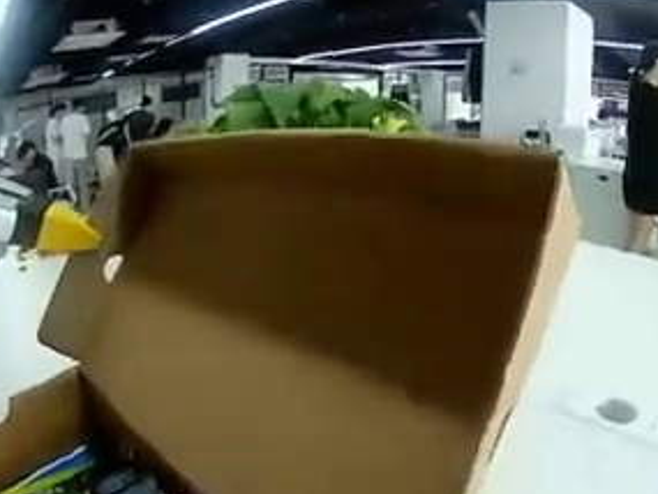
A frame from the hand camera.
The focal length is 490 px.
[request] What's the depth to pixel (35, 448), in m?
[reply] 0.29 m.
[request] Taking 0.7 m as the threshold, is pixel (555, 465) beyond it from the camera?
[reply] No.
[request] How far is pixel (183, 86) from where the picture was taken, in m?
[reply] 6.73 m.
[request] Give the depth of pixel (608, 393) relative to the camera. (in m)
[reply] 0.39 m.
[request] Please estimate how far pixel (555, 465) lies from pixel (35, 448). (in m)
[reply] 0.39 m.
[request] What distance separates pixel (192, 72) from the camera, in m?
[reply] 6.61 m.
[request] depth from camera for pixel (502, 98)
(in m)
[reply] 5.19 m.
